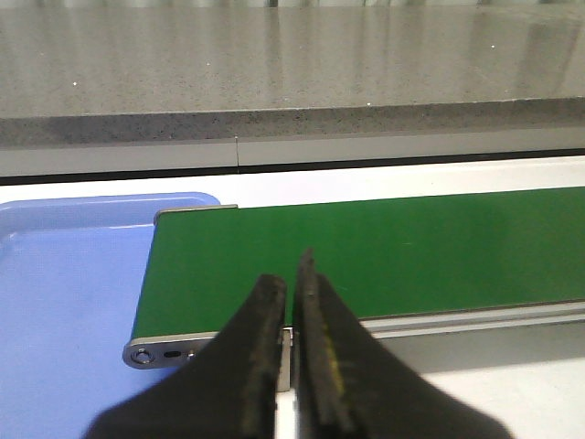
[INFO] the surface at <262, 135> distance from viewpoint: 60.0 cm
[INFO] range to the surface at <483, 205>: 44.7 cm
[INFO] depth order the surface at <529, 371> vs the surface at <146, 223> - farther: the surface at <146, 223>
[INFO] more remote of the surface at <322, 255> and the surface at <336, 113>: the surface at <336, 113>
[INFO] viewer distance to the surface at <69, 380>: 35.7 cm
